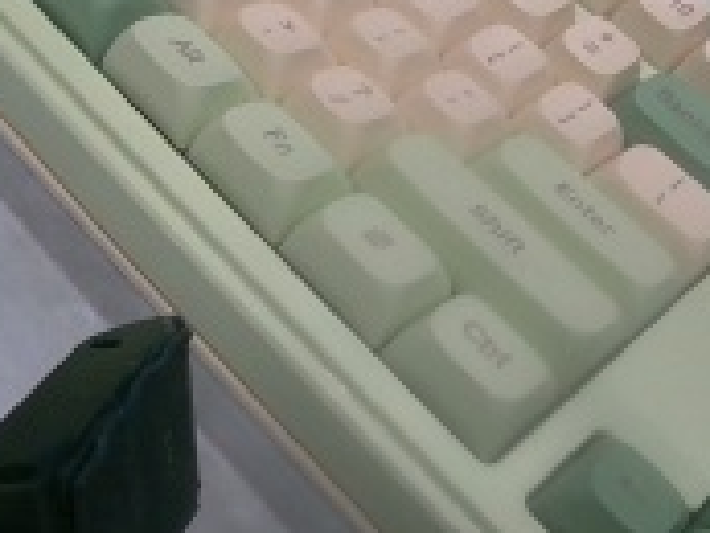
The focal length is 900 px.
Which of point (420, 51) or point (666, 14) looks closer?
point (420, 51)

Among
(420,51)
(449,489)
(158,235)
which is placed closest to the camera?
(449,489)

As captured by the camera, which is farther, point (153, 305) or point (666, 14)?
point (666, 14)

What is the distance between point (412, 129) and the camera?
163 mm

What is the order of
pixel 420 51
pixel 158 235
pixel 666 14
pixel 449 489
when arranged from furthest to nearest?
1. pixel 666 14
2. pixel 420 51
3. pixel 158 235
4. pixel 449 489

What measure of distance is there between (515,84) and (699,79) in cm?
4.6

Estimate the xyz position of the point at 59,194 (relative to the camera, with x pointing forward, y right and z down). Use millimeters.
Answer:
(160, -51, -12)

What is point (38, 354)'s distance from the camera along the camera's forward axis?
14.3 cm

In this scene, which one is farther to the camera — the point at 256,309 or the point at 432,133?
the point at 432,133

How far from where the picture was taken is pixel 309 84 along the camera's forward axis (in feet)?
0.509

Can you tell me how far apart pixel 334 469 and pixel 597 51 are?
102mm

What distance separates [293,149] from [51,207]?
47 millimetres

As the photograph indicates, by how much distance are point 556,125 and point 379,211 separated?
4.6 cm

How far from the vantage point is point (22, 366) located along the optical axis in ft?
0.460

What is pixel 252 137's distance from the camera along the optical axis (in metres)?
0.145

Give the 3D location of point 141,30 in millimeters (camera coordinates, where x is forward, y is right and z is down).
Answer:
(154, -35, -39)

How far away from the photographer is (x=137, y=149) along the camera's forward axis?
0.147 m

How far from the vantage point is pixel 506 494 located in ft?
0.403

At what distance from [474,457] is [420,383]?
13 millimetres

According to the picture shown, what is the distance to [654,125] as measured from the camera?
0.172m

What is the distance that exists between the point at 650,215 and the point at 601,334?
33mm

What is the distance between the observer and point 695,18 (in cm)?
19.3

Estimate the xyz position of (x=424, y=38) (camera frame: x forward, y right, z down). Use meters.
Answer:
(0.172, 0.013, -0.043)
